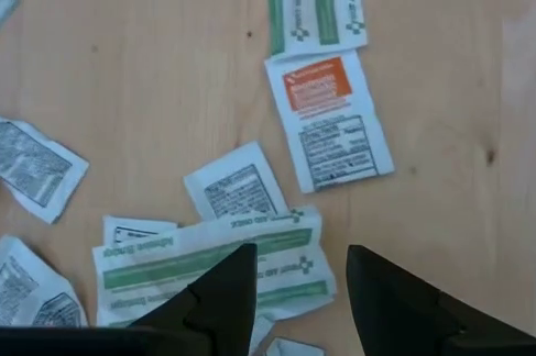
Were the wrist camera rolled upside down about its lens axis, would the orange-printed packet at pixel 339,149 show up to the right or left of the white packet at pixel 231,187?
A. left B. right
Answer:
A
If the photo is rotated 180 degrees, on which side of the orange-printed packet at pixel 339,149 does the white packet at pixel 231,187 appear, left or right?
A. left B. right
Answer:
B
